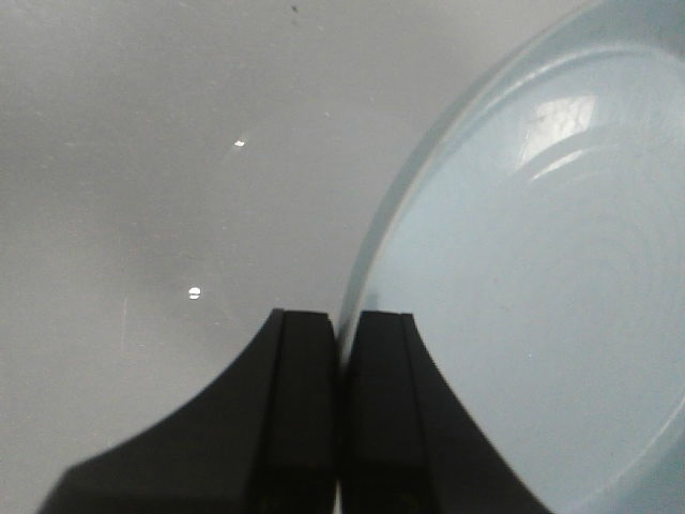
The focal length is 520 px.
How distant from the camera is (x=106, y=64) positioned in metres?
0.190

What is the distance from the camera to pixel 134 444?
7.0 centimetres

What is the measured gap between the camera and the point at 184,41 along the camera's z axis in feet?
0.653

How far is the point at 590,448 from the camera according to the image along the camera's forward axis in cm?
17.1

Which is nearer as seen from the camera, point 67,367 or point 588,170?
point 588,170

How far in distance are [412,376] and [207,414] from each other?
35 millimetres

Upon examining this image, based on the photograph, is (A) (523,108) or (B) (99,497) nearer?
(B) (99,497)

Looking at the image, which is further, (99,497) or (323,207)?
(323,207)

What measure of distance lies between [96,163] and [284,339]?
5.06 inches

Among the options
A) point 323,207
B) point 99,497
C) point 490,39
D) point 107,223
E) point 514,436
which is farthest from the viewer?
point 490,39

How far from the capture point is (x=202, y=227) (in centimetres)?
20.8

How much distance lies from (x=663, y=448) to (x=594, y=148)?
114mm

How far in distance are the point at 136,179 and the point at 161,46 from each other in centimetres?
5.0

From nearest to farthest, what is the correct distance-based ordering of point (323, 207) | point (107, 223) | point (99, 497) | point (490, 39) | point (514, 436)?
point (99, 497) → point (514, 436) → point (107, 223) → point (323, 207) → point (490, 39)

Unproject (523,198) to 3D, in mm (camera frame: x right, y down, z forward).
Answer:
(46, -9, 135)

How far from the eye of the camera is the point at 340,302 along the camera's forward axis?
23.0 cm

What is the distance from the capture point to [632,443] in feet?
0.584

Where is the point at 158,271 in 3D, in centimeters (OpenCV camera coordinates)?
(-7.1, 1.5, 20.4)

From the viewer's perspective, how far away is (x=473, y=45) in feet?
0.801

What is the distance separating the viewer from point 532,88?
0.128 m

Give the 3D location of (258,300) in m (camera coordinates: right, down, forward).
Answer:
(-0.035, 0.028, 0.219)

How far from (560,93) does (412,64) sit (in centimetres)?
11.2

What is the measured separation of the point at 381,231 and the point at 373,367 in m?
0.054
